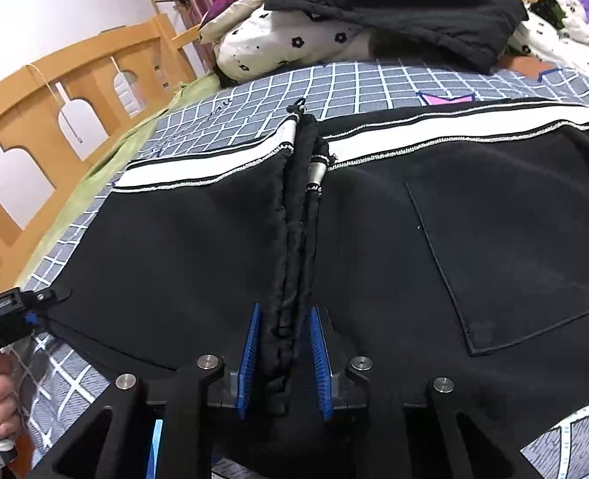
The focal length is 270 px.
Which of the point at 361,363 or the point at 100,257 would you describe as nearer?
the point at 361,363

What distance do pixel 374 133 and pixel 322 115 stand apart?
12.4 cm

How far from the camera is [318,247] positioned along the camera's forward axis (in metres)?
0.156

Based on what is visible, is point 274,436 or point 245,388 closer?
point 245,388

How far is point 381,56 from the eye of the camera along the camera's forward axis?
43.4cm

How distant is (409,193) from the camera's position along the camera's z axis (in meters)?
0.165

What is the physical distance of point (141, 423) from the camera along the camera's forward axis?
2.12 inches

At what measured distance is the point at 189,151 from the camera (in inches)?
14.84

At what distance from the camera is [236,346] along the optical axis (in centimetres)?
8.9

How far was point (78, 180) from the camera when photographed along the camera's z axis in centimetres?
50.8

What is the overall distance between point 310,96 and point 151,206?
29.5cm

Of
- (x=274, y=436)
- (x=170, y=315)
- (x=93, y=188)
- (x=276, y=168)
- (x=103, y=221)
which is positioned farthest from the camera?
(x=93, y=188)

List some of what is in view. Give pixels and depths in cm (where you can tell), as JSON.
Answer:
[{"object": "wooden bed rail", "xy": [40, 128]}, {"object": "flowered pillow", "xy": [294, 44], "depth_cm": 47.6}, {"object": "dark garment", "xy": [405, 0]}]

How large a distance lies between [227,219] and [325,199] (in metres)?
0.071

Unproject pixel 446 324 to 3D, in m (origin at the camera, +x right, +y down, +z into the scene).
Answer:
(0.070, 0.039, 0.106)

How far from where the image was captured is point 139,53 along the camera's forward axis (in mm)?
698

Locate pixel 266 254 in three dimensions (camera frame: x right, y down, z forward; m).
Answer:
(-0.016, 0.009, 0.157)

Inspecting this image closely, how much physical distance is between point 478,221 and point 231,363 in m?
0.147
